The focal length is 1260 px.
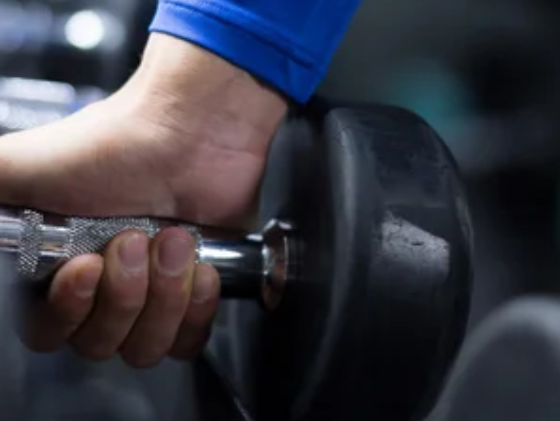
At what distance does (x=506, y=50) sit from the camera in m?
2.25

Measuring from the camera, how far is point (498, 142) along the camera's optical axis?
2200 millimetres

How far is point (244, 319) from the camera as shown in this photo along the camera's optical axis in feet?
2.27

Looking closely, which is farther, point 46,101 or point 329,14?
point 46,101

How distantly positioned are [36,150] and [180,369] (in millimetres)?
185

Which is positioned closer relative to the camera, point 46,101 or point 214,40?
point 214,40

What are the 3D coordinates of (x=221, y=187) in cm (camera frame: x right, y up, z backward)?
(-3, 1, -68)

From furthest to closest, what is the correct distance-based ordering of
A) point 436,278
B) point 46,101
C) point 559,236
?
point 559,236
point 46,101
point 436,278

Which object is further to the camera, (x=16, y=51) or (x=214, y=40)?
(x=16, y=51)

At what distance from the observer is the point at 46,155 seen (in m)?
0.62

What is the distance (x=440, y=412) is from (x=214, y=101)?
22cm

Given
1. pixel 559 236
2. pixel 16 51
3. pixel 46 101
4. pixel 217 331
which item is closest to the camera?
pixel 217 331

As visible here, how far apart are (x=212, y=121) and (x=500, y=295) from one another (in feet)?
1.17

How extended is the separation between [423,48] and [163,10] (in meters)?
1.68

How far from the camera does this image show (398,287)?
0.58 metres

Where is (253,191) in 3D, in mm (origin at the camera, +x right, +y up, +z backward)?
(-14, 10, -685)

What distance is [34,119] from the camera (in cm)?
80

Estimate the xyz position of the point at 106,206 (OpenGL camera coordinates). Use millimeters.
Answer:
(-89, 2, -646)

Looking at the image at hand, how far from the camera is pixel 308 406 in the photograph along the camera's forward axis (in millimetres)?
611

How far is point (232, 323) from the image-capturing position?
0.70 meters

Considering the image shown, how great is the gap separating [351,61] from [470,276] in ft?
5.42

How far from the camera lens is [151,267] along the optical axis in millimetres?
606

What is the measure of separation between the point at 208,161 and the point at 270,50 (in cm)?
7
